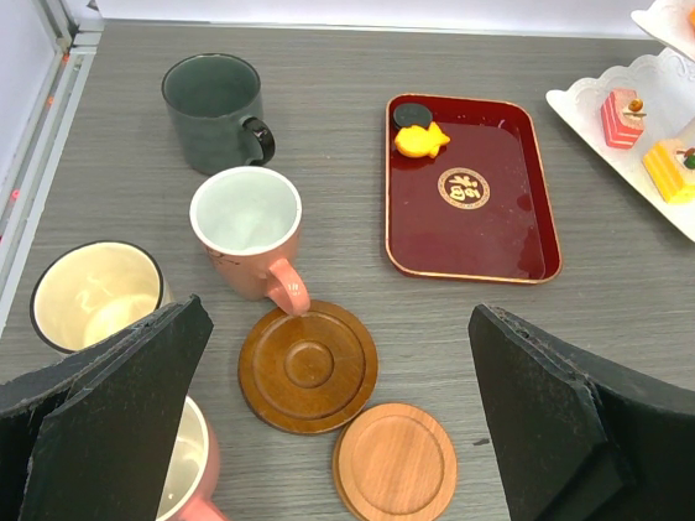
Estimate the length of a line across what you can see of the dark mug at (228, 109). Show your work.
Physical size ≈ 8.4 cm
Edges: (172, 123), (261, 102)
Apparent size = √((261 - 172)² + (123 - 102)²) = 91 px
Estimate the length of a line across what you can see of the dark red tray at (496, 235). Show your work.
Physical size ≈ 16.6 cm
Edges: (386, 188), (545, 188)
Apparent size = 545 - 386 = 159 px
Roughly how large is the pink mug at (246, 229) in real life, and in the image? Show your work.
Physical size ≈ 10.9 cm
Edges: (241, 167), (253, 298)
Apparent size = √((253 - 241)² + (298 - 167)²) = 132 px
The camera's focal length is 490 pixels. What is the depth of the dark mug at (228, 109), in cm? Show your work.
Depth = focal length × physical size / apparent size = 490 × 8.4 / 91 = 45.2 cm
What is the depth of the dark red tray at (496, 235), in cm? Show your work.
Depth = focal length × physical size / apparent size = 490 × 16.6 / 159 = 51.2 cm
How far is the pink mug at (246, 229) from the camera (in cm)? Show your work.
Depth = focal length × physical size / apparent size = 490 × 10.9 / 132 = 40.5 cm
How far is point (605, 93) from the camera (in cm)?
59.3
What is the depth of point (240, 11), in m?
0.65
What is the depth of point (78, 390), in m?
0.08
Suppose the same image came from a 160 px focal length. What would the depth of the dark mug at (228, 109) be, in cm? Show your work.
Depth = focal length × physical size / apparent size = 160 × 8.4 / 91 = 14.8 cm
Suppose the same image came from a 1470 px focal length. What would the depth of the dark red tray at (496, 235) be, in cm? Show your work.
Depth = focal length × physical size / apparent size = 1470 × 16.6 / 159 = 153.5 cm
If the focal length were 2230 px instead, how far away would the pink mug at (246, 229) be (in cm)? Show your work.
Depth = focal length × physical size / apparent size = 2230 × 10.9 / 132 = 184.1 cm
